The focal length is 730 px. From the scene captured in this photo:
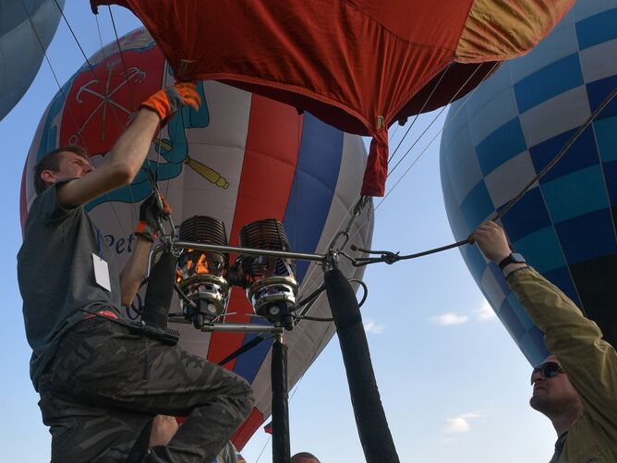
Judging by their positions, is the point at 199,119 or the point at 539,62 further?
the point at 539,62

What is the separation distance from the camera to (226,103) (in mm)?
7276

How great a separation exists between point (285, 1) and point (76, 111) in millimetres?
5021

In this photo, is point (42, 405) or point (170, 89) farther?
point (170, 89)

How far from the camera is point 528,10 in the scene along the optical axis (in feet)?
10.6

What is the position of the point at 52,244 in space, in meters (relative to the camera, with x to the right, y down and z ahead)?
(-0.65, 0.03, 1.78)

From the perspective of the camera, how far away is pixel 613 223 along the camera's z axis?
8.66 metres

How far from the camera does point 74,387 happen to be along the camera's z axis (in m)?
1.53

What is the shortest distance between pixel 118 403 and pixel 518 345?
931 centimetres

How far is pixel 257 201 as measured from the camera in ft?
23.6

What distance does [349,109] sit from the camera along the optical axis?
2950mm

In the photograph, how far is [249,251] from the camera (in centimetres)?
239

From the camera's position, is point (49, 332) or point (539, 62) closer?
point (49, 332)

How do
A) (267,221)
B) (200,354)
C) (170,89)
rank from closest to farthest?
(170,89) < (267,221) < (200,354)

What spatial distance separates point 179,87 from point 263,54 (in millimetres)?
800

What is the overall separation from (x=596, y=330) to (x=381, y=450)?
732 millimetres

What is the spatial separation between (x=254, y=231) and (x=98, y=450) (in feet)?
3.83

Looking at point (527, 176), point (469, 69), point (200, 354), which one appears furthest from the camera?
point (527, 176)

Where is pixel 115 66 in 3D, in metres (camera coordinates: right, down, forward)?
(-1.99, -1.70, 7.39)

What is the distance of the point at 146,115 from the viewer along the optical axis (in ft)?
5.81

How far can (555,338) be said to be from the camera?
2.04 metres

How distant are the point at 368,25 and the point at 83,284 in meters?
1.65

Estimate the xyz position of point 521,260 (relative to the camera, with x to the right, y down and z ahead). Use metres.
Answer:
(0.63, 0.09, 2.30)
